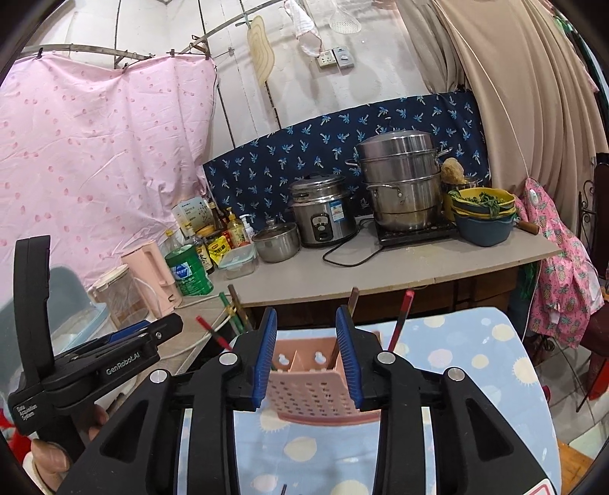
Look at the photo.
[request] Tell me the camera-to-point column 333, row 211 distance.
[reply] 33.5 inches
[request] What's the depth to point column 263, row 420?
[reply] 13.3 inches
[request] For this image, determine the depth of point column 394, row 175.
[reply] 25.9 inches
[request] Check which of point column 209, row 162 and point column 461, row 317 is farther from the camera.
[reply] point column 209, row 162
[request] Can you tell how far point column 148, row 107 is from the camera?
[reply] 29.1 inches
